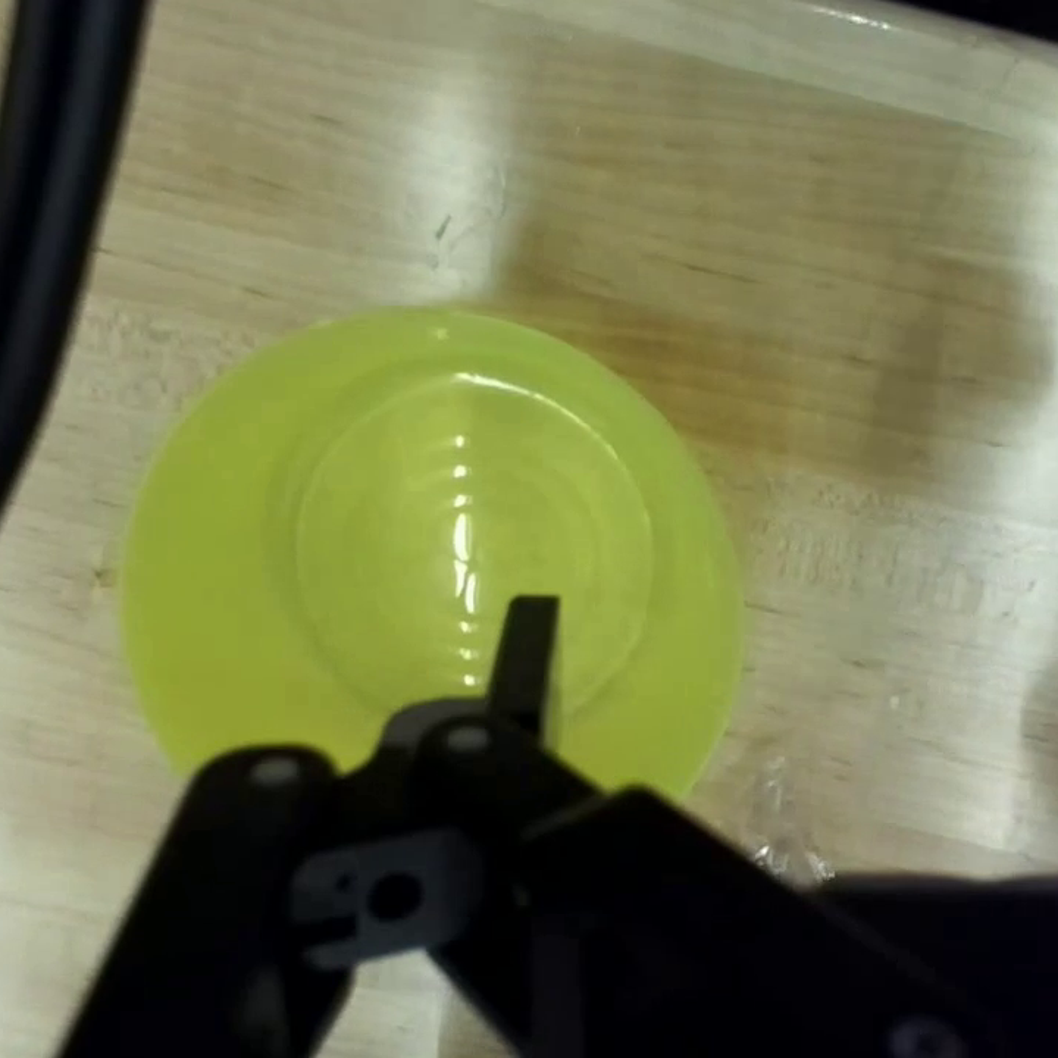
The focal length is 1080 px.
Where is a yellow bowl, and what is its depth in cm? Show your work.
Position in the image: (425, 498)
Edge pixels: (124, 535), (735, 562)
Apparent size = √((735 − 124)² + (562 − 535)²) = 612 px
Physical size ≈ 12.5 cm
Depth = focal length × physical size / apparent size = 1080 × 12.5 / 612 = 22.1 cm
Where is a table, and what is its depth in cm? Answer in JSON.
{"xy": [897, 559], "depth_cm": 24.6}
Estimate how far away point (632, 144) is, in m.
0.226
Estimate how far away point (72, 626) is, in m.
0.254
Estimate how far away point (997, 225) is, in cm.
22.8
